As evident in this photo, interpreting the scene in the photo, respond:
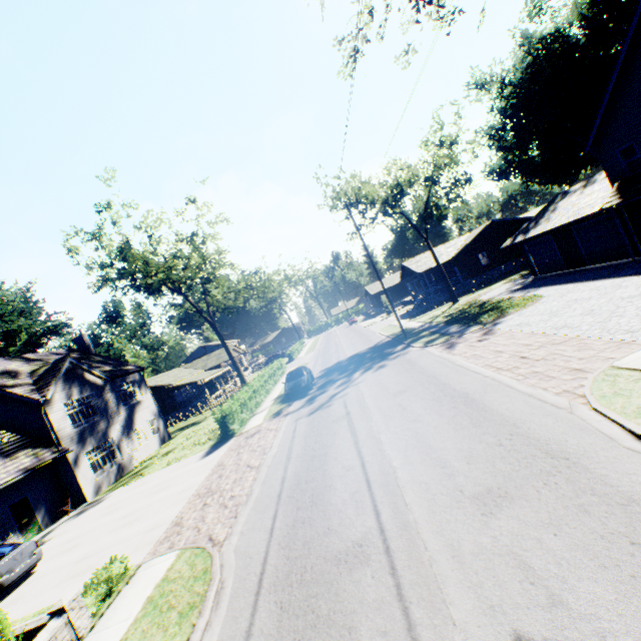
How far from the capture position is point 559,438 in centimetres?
676

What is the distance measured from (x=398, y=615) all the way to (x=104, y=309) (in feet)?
291

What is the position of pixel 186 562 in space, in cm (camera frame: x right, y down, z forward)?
(-344, 621, 823)

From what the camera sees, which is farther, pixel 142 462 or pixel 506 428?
pixel 142 462

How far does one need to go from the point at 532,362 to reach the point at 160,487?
17415 mm

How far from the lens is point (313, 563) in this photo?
252 inches

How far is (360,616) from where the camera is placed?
16.1ft

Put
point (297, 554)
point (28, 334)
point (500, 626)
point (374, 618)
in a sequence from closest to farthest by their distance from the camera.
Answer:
1. point (500, 626)
2. point (374, 618)
3. point (297, 554)
4. point (28, 334)

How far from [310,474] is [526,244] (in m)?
27.4

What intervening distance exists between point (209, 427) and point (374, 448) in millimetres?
20159

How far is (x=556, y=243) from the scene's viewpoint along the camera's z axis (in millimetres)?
24219

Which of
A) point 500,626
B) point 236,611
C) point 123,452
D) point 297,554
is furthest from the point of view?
point 123,452

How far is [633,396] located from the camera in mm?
6891

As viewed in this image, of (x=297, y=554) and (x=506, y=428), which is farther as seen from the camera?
(x=506, y=428)

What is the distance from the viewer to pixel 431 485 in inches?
280

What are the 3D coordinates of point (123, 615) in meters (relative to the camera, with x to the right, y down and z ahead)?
(-4.46, 6.69, 7.27)

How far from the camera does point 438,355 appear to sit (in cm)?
1709

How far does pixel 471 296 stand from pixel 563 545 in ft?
103

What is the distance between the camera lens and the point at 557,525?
4922 mm

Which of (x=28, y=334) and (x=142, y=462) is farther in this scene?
(x=28, y=334)

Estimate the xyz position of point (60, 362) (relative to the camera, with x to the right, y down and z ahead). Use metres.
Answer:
(-17.57, 2.81, 21.67)

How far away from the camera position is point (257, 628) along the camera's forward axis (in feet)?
18.1

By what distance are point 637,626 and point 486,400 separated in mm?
6673
